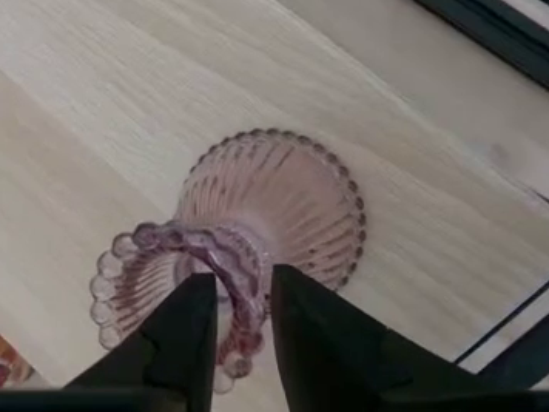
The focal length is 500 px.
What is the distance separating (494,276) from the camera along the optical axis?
0.170 m

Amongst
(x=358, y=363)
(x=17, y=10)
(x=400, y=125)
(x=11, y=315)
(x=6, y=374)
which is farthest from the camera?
(x=6, y=374)

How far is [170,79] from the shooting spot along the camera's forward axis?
0.598ft

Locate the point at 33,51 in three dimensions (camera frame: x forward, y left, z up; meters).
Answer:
(0.194, 0.101, 0.065)

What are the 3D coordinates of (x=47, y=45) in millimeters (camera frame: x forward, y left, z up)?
(192, 94, 66)

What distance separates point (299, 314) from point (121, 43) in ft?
0.470

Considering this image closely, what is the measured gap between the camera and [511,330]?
16.8 centimetres

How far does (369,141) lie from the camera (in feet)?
0.560

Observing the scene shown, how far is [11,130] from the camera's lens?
0.203 metres

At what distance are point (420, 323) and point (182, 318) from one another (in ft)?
0.402

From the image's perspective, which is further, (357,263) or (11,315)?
(11,315)

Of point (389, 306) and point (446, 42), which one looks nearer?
point (389, 306)

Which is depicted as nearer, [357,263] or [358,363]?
[358,363]

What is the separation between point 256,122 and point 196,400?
4.93 inches

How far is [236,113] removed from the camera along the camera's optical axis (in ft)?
0.586

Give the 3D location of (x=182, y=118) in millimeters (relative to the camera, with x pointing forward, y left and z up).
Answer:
(184, 35, 33)

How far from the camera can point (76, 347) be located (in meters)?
0.215

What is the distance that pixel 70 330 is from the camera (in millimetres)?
214

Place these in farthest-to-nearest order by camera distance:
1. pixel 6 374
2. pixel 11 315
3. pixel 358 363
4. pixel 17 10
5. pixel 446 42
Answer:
pixel 6 374, pixel 446 42, pixel 11 315, pixel 17 10, pixel 358 363

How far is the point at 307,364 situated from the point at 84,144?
150 millimetres

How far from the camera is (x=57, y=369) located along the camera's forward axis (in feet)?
0.722

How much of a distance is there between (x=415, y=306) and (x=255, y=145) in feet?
0.253

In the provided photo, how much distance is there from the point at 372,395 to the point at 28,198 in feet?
0.627
